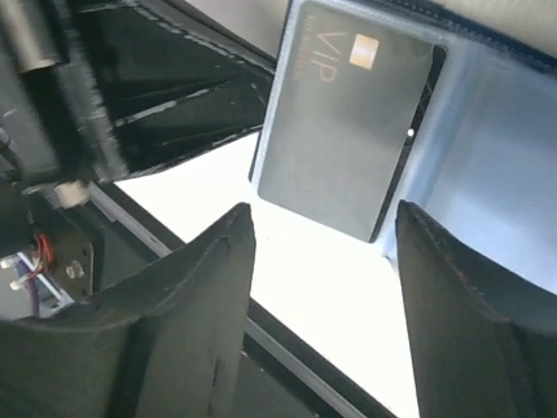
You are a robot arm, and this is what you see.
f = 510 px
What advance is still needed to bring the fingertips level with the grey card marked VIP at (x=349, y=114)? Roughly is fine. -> 0.05 metres
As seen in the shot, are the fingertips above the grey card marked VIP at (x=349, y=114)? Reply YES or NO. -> NO
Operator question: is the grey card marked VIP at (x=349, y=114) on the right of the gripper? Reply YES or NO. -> YES
